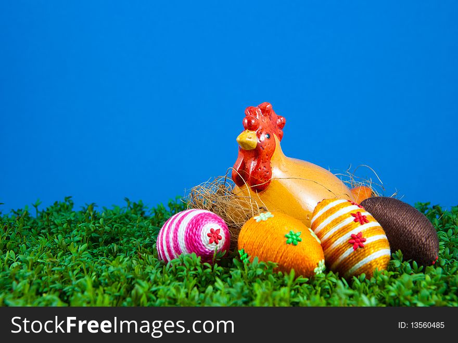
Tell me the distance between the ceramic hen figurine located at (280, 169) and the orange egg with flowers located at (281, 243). Somewhere around 10.7 cm.
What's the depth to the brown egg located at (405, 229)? The depth is 47.3 cm.
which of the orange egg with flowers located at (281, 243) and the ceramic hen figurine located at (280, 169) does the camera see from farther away The more distant is the ceramic hen figurine.
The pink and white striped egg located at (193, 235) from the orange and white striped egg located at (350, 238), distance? Best guess: 10.5 cm.
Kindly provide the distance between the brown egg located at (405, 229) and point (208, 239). Somewhere around 13.4 cm.
